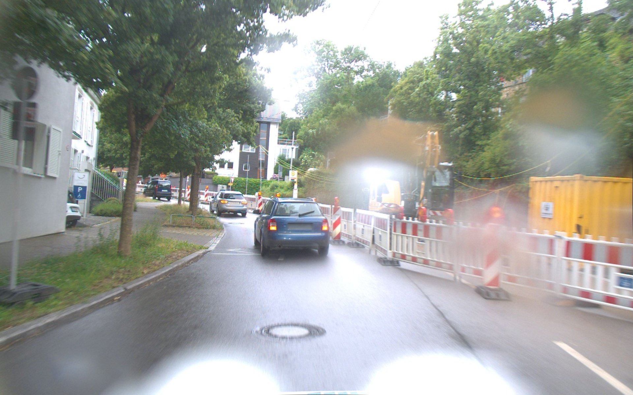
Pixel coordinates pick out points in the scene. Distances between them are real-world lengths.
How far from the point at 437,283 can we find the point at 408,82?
2368 cm

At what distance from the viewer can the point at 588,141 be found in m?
17.6

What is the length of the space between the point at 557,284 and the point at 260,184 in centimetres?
6253

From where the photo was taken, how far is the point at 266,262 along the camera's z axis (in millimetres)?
11945

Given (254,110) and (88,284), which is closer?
(88,284)

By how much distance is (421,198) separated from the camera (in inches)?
780

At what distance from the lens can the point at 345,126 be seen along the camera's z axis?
79841 mm

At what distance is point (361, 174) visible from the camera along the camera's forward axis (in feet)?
138

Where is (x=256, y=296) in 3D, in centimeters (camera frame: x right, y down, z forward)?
(-101, 149, 814)

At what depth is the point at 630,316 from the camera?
13.2 m

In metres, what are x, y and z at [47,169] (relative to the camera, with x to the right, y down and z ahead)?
(-7.15, -0.61, 13.87)

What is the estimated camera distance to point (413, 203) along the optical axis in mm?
19945

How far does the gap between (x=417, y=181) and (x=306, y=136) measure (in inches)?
2289

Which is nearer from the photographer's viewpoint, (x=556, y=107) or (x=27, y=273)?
(x=27, y=273)

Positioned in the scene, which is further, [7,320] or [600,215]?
[600,215]

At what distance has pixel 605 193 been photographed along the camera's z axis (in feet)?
43.1

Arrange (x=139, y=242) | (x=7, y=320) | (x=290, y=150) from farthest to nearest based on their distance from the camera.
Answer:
(x=290, y=150) → (x=139, y=242) → (x=7, y=320)

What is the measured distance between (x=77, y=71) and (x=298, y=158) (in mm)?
70689

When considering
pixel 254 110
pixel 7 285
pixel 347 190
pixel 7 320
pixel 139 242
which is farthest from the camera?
pixel 347 190

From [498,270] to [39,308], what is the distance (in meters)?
6.95

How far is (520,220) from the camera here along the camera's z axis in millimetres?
21727

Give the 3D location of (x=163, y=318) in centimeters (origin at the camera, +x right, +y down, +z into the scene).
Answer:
(-197, 148, 663)

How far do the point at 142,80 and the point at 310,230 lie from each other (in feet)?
15.8
